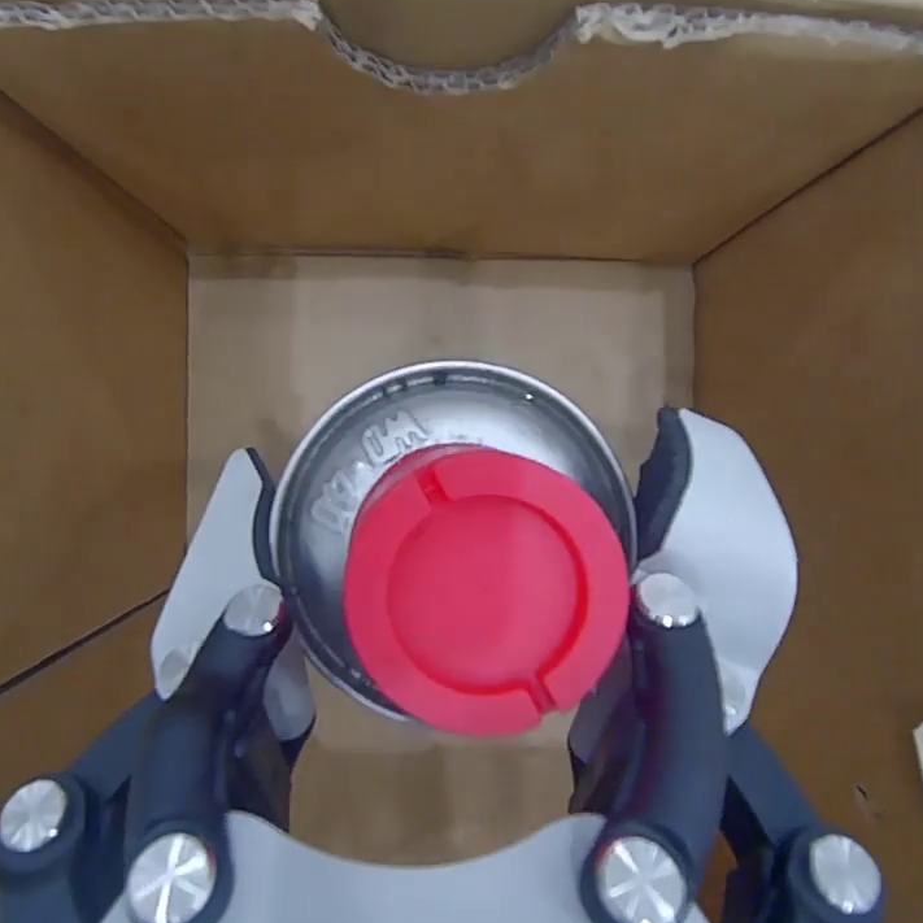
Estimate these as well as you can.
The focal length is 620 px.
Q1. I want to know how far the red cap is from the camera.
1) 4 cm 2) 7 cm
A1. 2

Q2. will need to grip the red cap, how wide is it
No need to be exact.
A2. 3 cm

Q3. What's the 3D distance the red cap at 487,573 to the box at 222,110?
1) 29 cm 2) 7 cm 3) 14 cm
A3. 3

